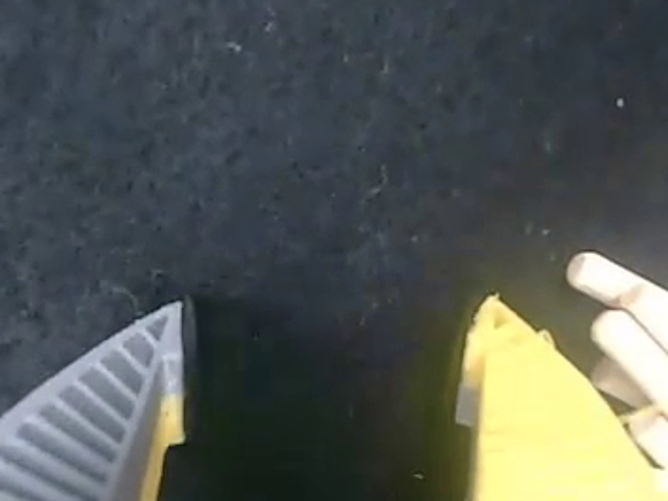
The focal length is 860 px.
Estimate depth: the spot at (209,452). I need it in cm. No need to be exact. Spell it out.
Twelve centimetres
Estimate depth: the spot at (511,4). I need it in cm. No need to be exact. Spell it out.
Eleven centimetres
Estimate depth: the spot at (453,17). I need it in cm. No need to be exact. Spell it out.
Eleven centimetres
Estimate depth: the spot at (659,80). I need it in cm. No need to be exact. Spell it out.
Twelve centimetres
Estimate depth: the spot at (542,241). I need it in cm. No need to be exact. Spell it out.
Twelve centimetres
